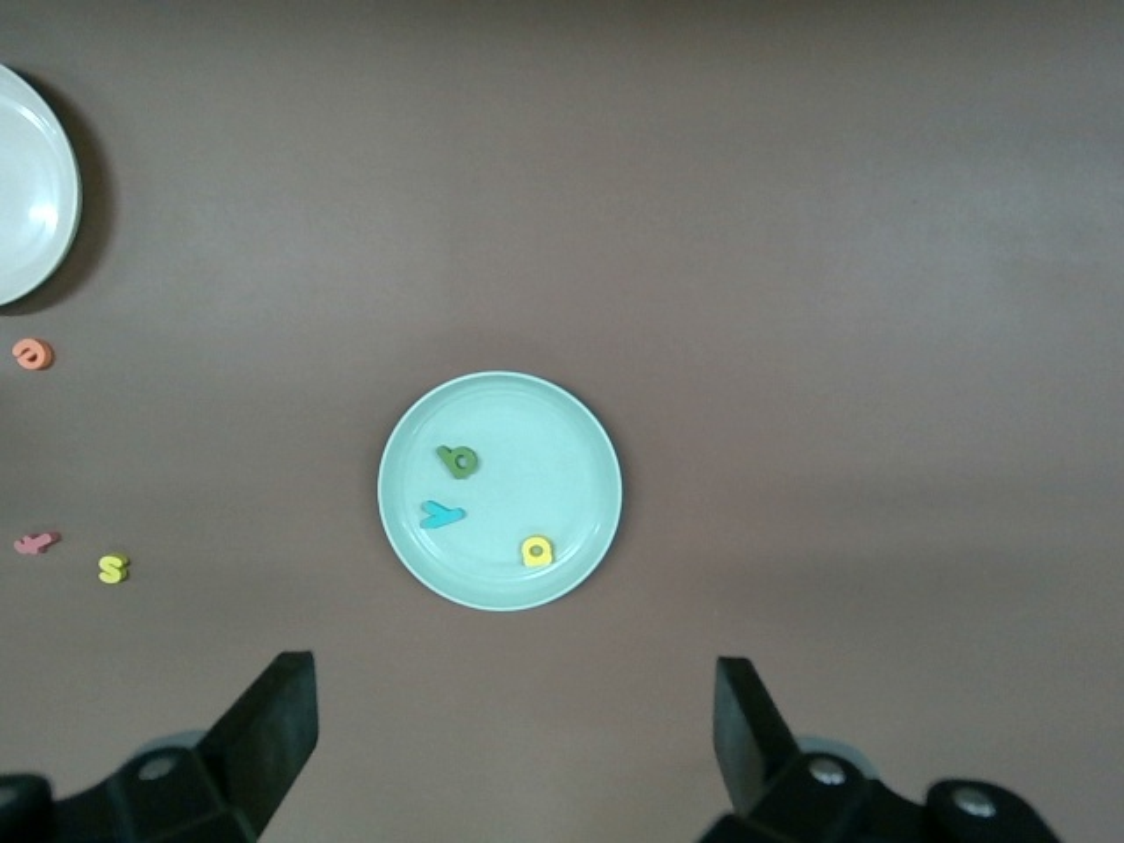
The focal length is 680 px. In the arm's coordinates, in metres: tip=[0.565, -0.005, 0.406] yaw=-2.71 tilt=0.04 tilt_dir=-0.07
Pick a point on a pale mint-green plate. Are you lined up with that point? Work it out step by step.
Pale mint-green plate: at (580, 448)
Going straight down, the gripper lands at: (565, 448)
Gap right in the image ≈ 0.013 m
Gap up in the image ≈ 0.001 m
Image right, in the arm's axes = (cos(yaw), sin(yaw)) = (cos(-2.71), sin(-2.71)) = (-0.908, -0.418)
Image up, in the arm's axes = (-sin(yaw), cos(yaw)) = (0.418, -0.908)
Move = gap right × image right + gap up × image up = 0.013 × (-0.908, -0.418) + 0.001 × (0.418, -0.908) = (-0.011, -0.006) m
Goal = tip + move = (0.565, -0.005) + (-0.011, -0.006) = (0.554, -0.011) m
Distance to move = √((-0.011)² + (-0.006)²) = 0.013 m
Lined up (within 0.02 m)? 0.013 < 0.02, so yes
